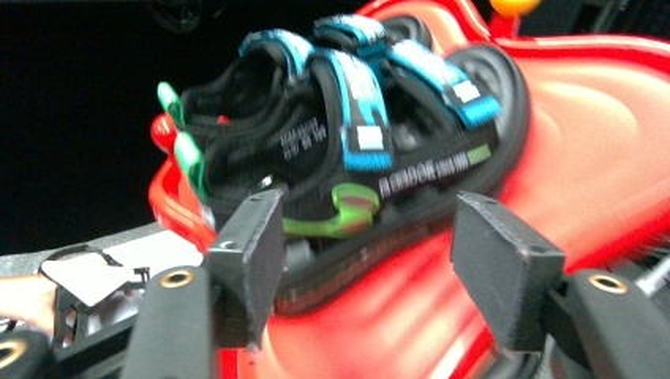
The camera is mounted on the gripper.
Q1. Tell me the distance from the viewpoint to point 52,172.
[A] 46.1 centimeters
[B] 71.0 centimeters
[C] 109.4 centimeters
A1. [C]

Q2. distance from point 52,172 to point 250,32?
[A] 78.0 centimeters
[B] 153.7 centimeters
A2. [A]

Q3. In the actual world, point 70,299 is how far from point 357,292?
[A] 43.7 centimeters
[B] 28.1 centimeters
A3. [A]

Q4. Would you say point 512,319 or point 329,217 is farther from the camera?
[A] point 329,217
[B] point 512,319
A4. [A]

